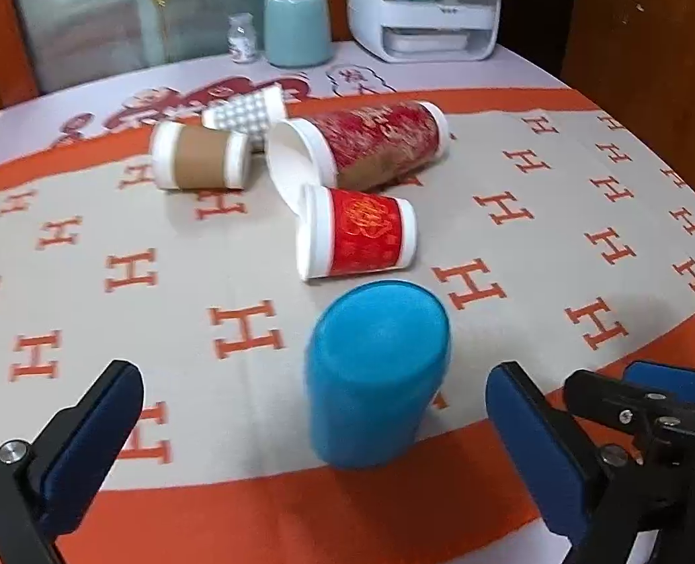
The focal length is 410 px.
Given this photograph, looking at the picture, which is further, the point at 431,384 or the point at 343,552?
the point at 343,552

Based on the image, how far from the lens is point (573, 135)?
50.3 cm

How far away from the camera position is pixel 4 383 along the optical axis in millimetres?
235

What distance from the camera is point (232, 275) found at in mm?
320

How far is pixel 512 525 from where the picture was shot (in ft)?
0.658

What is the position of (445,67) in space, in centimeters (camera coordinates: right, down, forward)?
(18.1, -37.2, 64.6)

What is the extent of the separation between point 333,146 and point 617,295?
28.2cm

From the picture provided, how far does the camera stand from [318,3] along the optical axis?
552 millimetres

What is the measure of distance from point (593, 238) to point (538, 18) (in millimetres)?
3168

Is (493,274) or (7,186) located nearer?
(493,274)

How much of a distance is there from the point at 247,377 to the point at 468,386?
0.481 feet

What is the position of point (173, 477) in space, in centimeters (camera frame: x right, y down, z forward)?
(-10.0, 11.9, 21.3)

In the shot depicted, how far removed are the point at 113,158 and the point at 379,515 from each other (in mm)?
474

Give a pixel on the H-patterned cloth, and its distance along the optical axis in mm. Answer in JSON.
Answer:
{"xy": [56, 303], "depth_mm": 289}

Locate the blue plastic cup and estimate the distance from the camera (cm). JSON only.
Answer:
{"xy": [375, 370], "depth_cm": 16.0}

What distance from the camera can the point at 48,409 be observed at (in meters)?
0.228

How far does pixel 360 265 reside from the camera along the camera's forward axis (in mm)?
294

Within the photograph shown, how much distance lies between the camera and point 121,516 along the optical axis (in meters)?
0.191
